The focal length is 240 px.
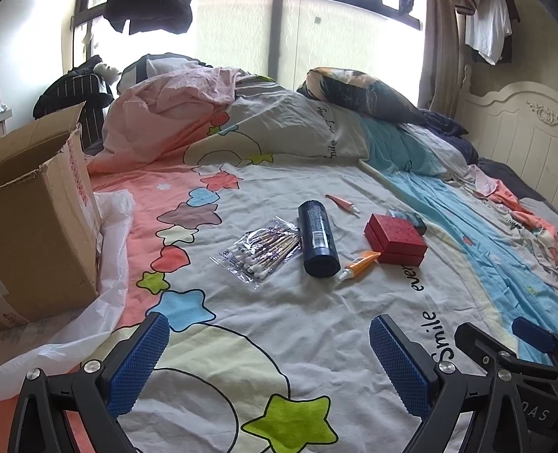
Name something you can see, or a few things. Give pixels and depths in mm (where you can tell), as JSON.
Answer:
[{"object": "thin pink tube", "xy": [341, 203], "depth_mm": 409}, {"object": "bed", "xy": [357, 331], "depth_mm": 211}, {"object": "dark blue bottle", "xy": [318, 239], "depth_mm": 274}, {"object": "orange tube", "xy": [359, 265], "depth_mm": 269}, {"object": "cardboard box", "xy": [28, 228]}, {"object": "red box", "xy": [395, 239], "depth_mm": 281}]

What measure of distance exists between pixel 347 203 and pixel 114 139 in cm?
55.5

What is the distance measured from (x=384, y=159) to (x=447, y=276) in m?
0.42

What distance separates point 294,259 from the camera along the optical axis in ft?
0.95

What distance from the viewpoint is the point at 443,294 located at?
0.25 metres

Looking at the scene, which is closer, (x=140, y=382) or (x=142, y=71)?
(x=140, y=382)

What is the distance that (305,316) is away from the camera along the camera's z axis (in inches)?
8.83

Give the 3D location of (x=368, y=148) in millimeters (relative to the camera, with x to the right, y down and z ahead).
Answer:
(244, -215, 614)

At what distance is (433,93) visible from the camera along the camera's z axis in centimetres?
117.7

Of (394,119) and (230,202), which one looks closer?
(230,202)

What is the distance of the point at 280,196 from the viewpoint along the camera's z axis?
0.42m

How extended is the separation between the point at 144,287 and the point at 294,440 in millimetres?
210

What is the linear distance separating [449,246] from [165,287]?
1.360ft

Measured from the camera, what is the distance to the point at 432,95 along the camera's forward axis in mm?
1184

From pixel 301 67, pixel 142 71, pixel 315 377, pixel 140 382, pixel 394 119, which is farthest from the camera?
pixel 301 67

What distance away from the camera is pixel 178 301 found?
8.79 inches

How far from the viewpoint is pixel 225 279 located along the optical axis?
0.25m

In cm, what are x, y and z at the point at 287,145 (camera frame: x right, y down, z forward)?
(2.1, -19.5, 56.3)
